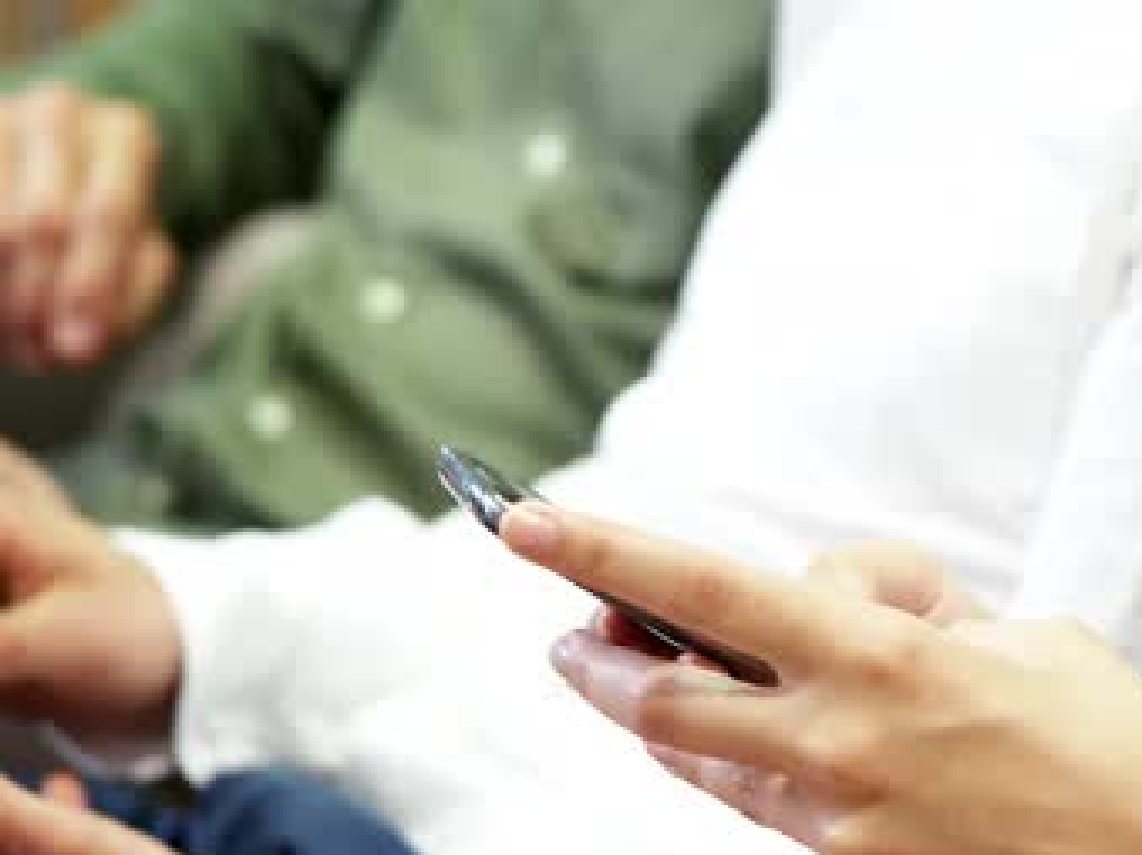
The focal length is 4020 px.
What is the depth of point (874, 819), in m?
0.80
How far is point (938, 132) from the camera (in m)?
1.20
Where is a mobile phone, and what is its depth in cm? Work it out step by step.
Pixel: (665, 634)
Edges: (436, 456), (776, 685)
Span in pixels = sqrt((776 - 436)**2 + (685 - 456)**2) = 410 px
Physical span ~ 8.5 cm
Depth = focal length * physical span / span in pixels = 4020 * 8.5 / 410 = 83.3 cm
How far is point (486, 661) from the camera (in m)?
1.17
